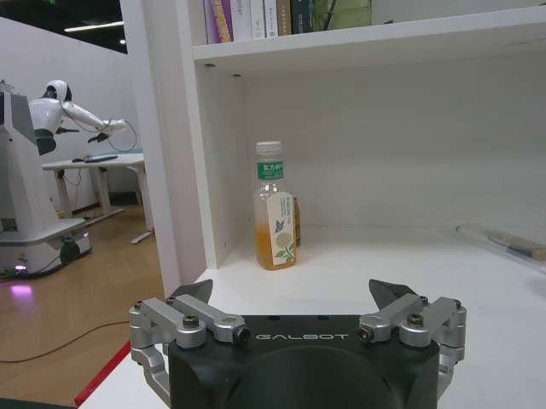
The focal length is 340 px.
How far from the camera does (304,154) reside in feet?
2.364

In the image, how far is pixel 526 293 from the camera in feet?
1.419

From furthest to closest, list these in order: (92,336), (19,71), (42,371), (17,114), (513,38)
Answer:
(19,71) → (17,114) → (92,336) → (42,371) → (513,38)

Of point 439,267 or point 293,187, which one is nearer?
point 439,267

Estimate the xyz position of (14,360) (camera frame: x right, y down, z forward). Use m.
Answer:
(-1.207, 0.701, 1.552)

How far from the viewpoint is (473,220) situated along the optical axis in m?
0.684

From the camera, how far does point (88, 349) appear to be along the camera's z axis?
158.5 centimetres

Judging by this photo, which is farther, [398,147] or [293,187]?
[293,187]

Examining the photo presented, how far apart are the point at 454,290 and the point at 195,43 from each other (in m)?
0.505

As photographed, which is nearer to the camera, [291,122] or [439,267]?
[439,267]

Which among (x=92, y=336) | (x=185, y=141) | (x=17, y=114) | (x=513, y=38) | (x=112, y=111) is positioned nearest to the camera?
(x=513, y=38)

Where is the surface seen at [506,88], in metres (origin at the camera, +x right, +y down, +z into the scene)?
(0.429, -0.224, 0.612)

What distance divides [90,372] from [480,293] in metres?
1.556

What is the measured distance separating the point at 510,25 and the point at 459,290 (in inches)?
13.22

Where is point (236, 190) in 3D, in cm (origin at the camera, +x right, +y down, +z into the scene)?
(-7.3, -3.8, 66.5)

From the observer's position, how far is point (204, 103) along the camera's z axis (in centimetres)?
51.6

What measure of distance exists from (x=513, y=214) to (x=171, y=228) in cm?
75.4

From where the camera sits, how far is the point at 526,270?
0.493 m

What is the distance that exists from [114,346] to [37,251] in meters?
1.248

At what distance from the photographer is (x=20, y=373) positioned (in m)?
1.460

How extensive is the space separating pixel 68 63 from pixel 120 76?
0.917 m

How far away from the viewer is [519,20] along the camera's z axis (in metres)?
0.391

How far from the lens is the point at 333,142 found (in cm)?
70.1
